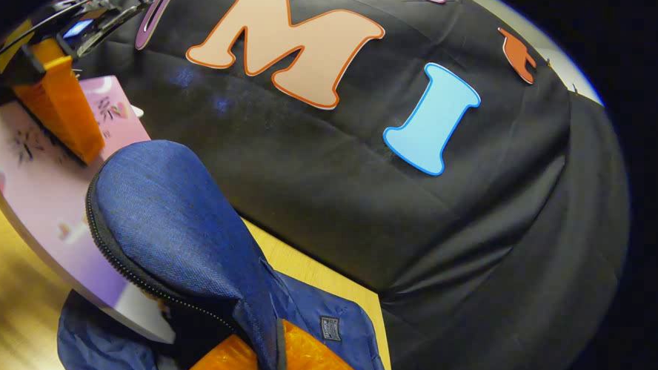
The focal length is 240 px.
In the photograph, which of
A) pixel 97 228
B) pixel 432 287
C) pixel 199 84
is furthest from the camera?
pixel 432 287

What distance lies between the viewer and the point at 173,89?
1.546 feet

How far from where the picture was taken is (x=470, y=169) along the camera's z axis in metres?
0.51

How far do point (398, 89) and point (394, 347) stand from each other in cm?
88.9

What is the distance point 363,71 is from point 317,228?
0.41 meters

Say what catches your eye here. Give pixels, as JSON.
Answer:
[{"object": "book", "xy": [47, 199]}, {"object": "schoolbag", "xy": [173, 222]}]

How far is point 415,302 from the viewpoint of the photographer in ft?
1.92

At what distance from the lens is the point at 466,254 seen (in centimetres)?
55.1

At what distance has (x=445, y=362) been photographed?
1.627ft

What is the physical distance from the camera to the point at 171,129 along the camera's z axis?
1.655ft

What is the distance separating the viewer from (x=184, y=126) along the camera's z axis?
0.50 m

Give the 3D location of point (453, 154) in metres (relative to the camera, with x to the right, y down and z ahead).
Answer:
(0.291, -0.089, 0.499)

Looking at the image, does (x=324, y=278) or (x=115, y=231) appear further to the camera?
(x=324, y=278)

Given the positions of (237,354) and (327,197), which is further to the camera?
(327,197)

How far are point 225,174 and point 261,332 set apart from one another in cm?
50.2

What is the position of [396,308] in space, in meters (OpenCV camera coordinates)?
(0.218, 0.389, 0.591)

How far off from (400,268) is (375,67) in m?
0.54

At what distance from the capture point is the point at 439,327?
2.008ft
